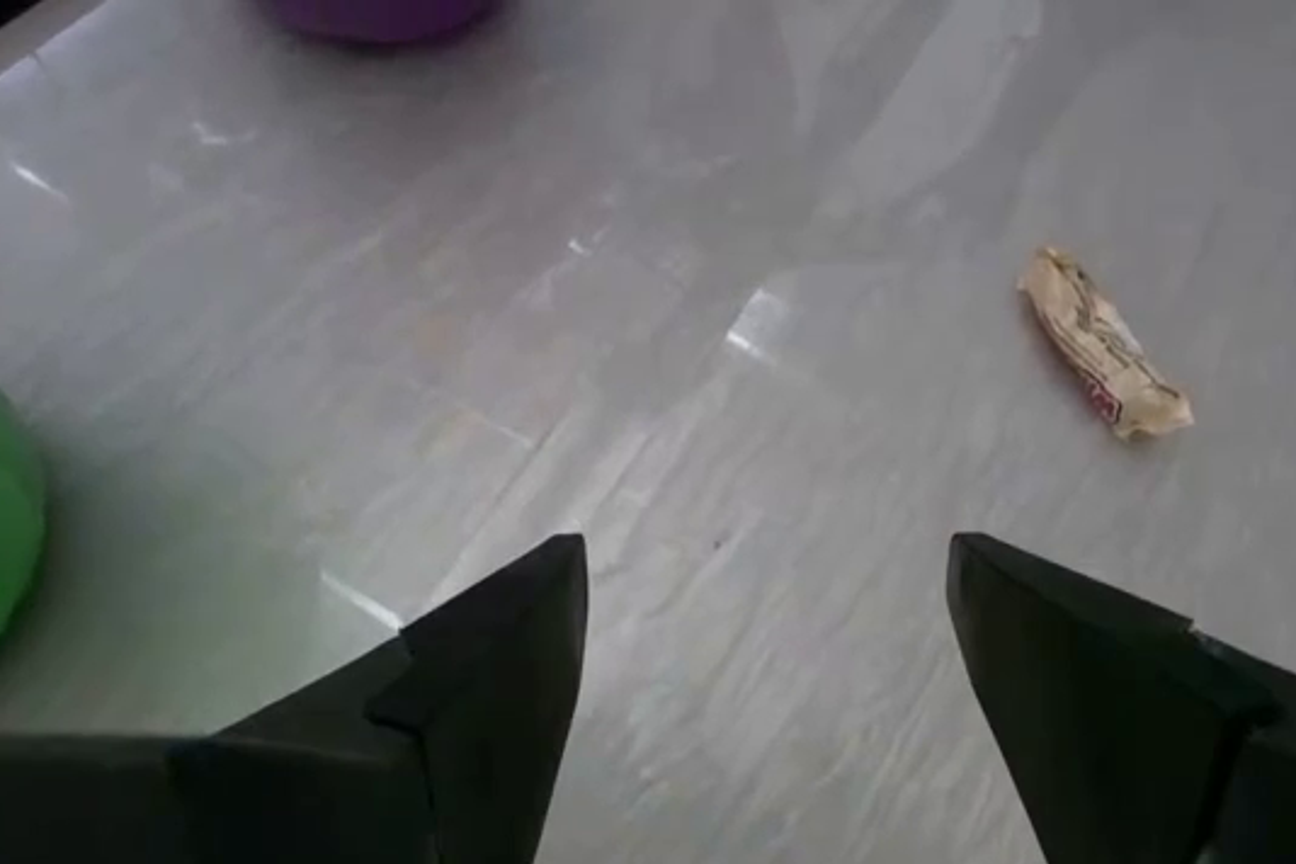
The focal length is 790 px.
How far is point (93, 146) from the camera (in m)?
0.264
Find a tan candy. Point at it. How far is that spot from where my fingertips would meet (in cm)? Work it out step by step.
Where the fingertips would meet: pixel (768, 582), depth ~ 11.0 cm
Tan candy: pixel (1144, 408), depth ~ 27.0 cm
Ahead = object depth - fingertip depth = 27.0 - 11.0 = 16.0 cm
Right of the fingertips ~ 14.5 cm
Down from the fingertips ~ -3.2 cm
Distance = sqrt(ahead**2 + right**2 + down**2) = sqrt(16.0**2 + 14.5**2 + (-3.2)**2) = 21.8 cm
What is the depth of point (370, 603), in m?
0.224
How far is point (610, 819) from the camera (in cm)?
21.2
